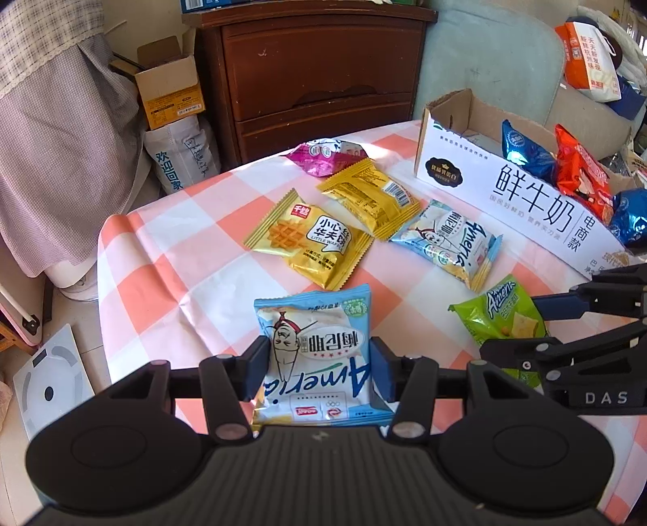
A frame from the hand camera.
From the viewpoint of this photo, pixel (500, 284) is 0.181 metres away.
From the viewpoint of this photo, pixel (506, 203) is 0.248 metres away.
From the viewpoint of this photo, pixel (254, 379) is 0.110 metres away.
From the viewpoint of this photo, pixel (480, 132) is 0.378 metres away.
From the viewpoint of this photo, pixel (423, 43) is 0.512 metres away.
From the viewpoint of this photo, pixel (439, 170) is 0.280 metres away.
